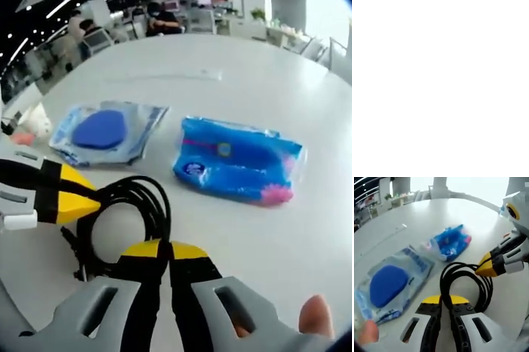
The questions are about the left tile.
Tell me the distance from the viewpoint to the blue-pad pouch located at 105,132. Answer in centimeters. 20.4 cm
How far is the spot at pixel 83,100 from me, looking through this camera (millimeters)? 304 mm
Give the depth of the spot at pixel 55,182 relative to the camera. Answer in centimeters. 11.3 cm
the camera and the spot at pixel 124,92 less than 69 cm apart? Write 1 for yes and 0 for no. 1
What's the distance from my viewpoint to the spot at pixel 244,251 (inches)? 4.8 in
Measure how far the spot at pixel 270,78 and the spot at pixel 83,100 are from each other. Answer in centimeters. 46.0 cm
